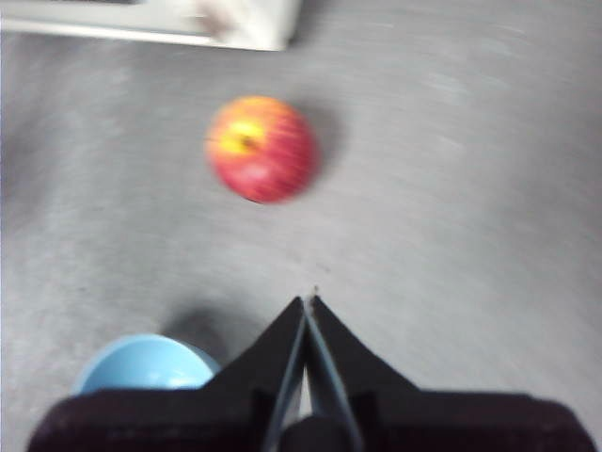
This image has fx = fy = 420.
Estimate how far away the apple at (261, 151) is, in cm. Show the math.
Actual span ≈ 7.1 cm
Opposite edges: (236, 193), (289, 105)
Span in pixels = √((289 - 236)² + (193 - 105)²) = 103 px
Distance = focal length · actual span / span in pixels = 420 · 7.1 / 103 = 29.0 cm
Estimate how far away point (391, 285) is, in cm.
30.2
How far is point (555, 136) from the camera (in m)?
0.29
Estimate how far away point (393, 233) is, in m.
0.31
